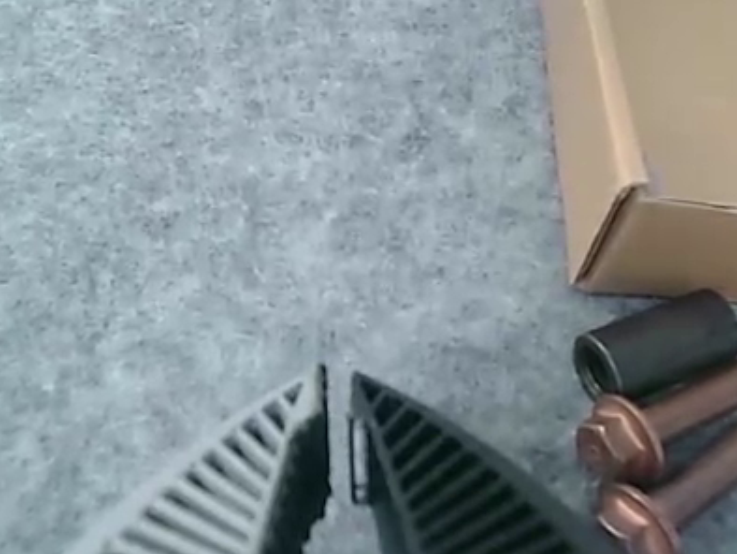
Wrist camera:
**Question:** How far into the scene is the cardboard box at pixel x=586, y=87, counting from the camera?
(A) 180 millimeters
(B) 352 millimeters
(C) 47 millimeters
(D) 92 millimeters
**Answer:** A

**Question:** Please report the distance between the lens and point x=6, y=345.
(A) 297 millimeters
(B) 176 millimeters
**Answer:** B

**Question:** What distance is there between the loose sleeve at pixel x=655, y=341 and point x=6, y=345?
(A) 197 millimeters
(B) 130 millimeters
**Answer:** B

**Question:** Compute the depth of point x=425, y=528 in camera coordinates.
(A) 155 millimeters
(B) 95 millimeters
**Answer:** B

